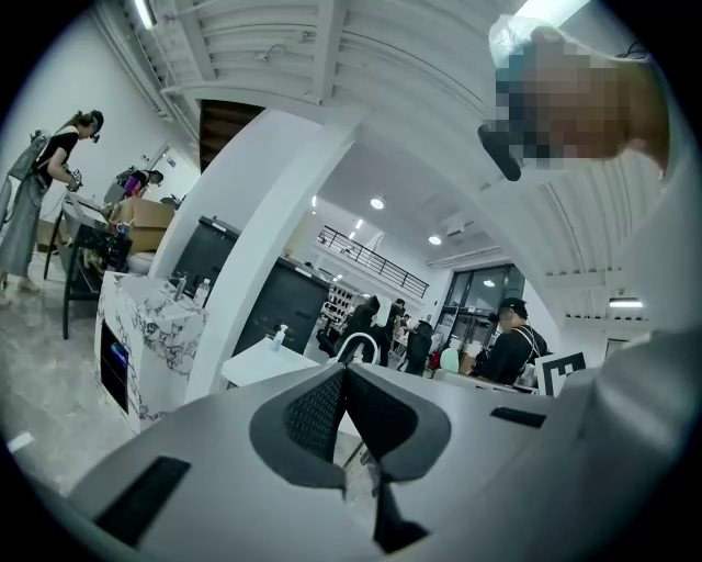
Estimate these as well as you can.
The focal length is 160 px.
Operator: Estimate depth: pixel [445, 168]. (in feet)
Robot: Roughly 4.0 feet from the viewpoint.
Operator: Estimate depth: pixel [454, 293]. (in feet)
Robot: Roughly 20.1 feet from the viewpoint.
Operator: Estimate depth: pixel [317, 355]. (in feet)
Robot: Roughly 6.6 feet from the viewpoint.
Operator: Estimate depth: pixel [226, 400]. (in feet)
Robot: Roughly 0.2 feet from the viewpoint.
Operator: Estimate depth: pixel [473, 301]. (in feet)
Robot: Roughly 16.9 feet from the viewpoint.
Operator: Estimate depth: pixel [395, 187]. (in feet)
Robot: Roughly 16.3 feet from the viewpoint.
